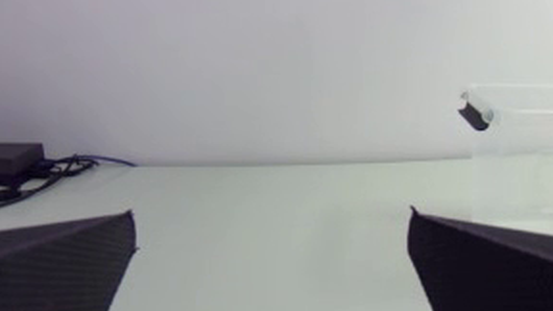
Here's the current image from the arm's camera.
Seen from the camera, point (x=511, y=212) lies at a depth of 378 millimeters.
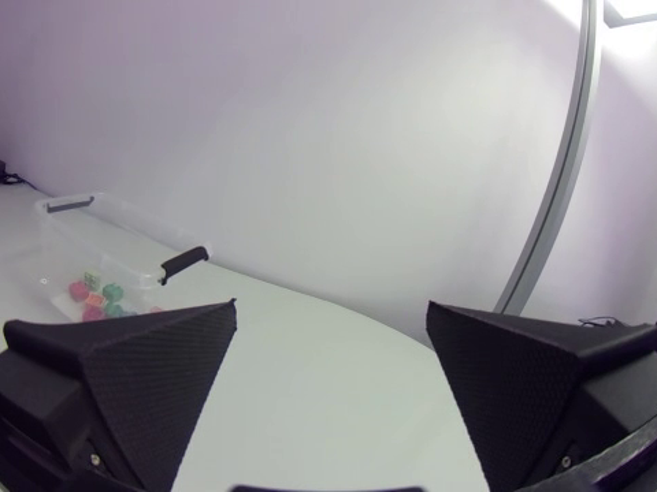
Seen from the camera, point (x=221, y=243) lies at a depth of 807 millimeters.
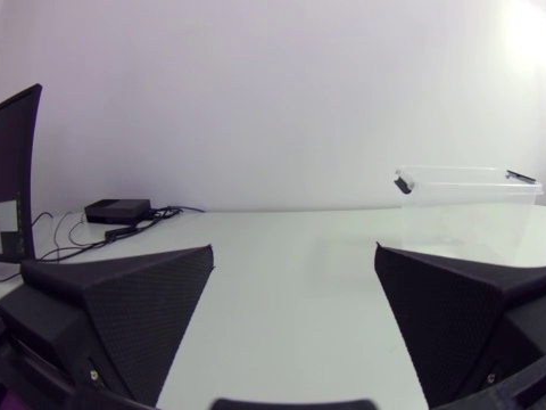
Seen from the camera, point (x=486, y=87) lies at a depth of 610 millimeters.
